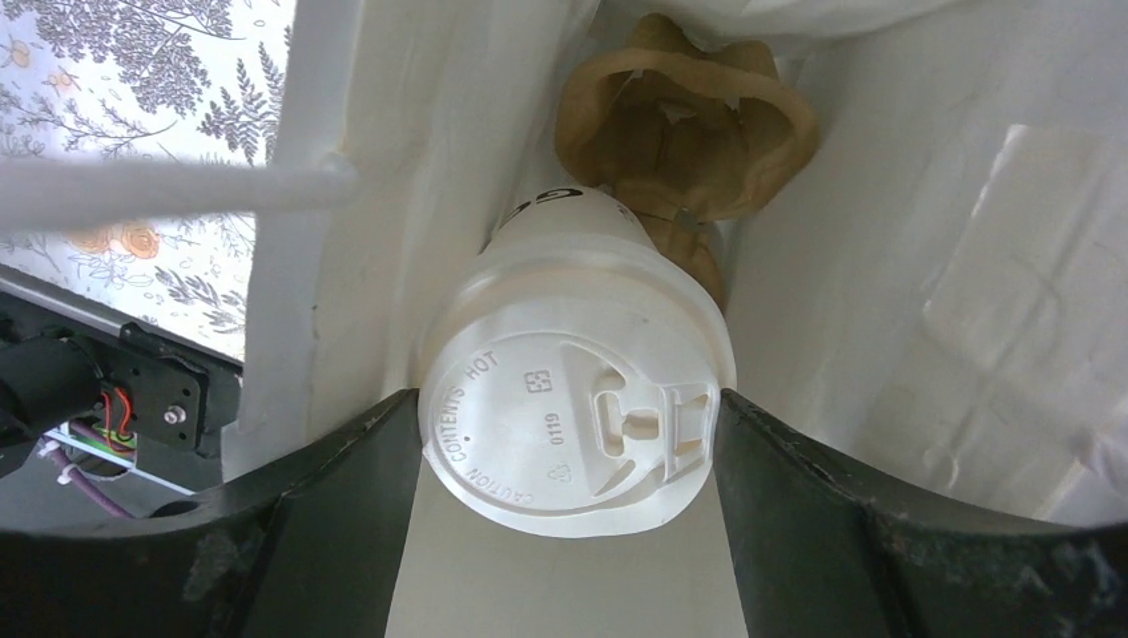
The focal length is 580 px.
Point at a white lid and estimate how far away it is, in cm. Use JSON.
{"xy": [577, 352], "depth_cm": 13.3}
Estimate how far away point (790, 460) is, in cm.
9.4
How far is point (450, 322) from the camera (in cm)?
13.6
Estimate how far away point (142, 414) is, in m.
0.426
